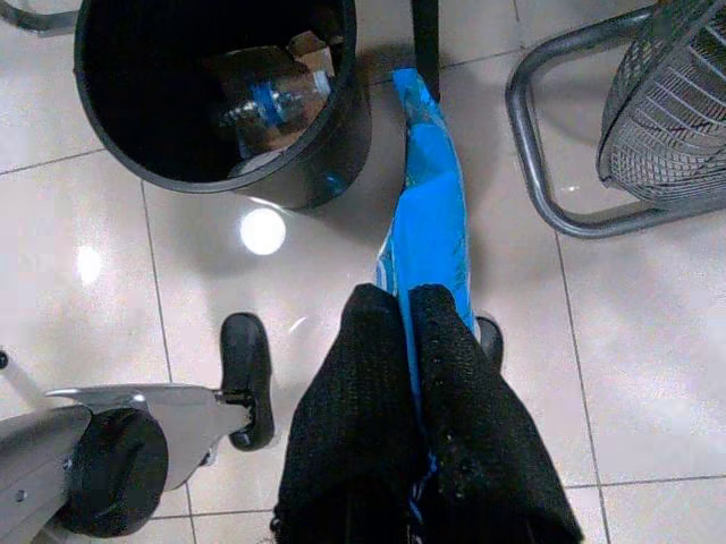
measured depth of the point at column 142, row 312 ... 67.7 centimetres
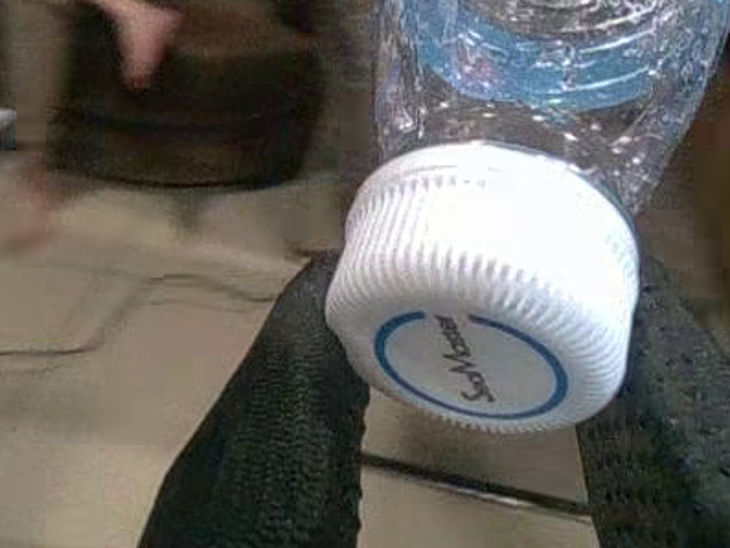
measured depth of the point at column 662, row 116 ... 9.0 centimetres
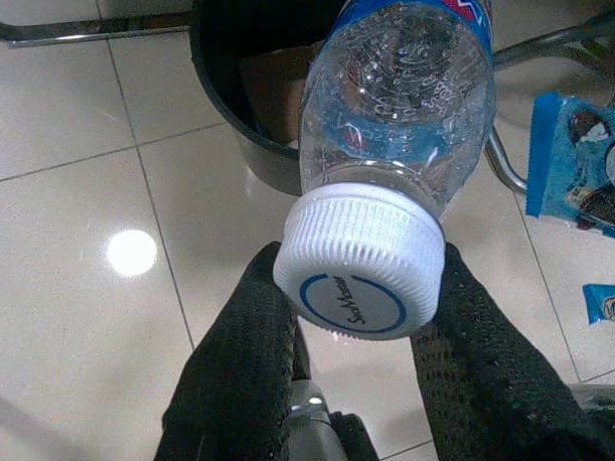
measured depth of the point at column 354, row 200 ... 6.6 centimetres
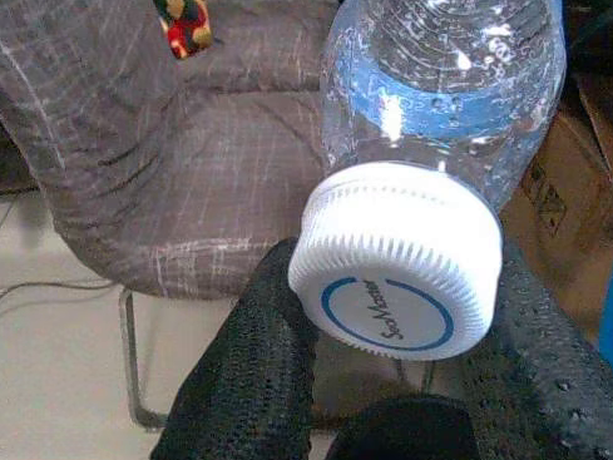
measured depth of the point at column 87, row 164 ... 55.6 centimetres
